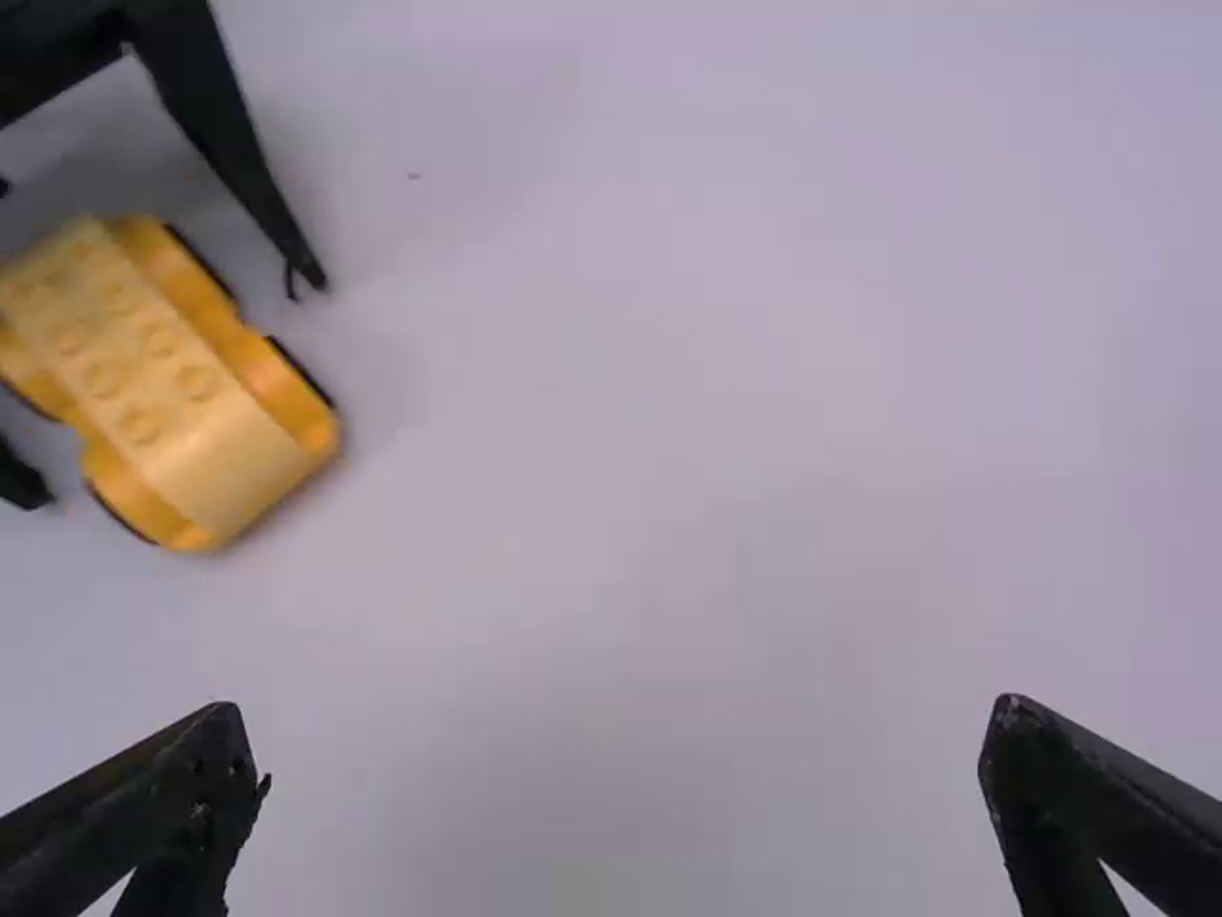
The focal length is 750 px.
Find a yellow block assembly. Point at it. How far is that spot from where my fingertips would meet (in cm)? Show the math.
Where the fingertips would meet: pixel (618, 742), depth ≈ 9.5 cm
Yellow block assembly: pixel (125, 342), depth ≈ 18.8 cm
Ahead = object depth - fingertip depth = 18.8 - 9.5 = 9.3 cm
Right of the fingertips ≈ -12.5 cm
Down from the fingertips ≈ -6.6 cm
Distance = sqrt(ahead^2 + right^2 + down^2) = sqrt(9.3^2 + (-12.5)^2 + (-6.6)^2) = 16.9 cm
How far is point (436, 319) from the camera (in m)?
0.236
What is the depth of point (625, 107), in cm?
26.1
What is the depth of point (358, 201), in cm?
24.5
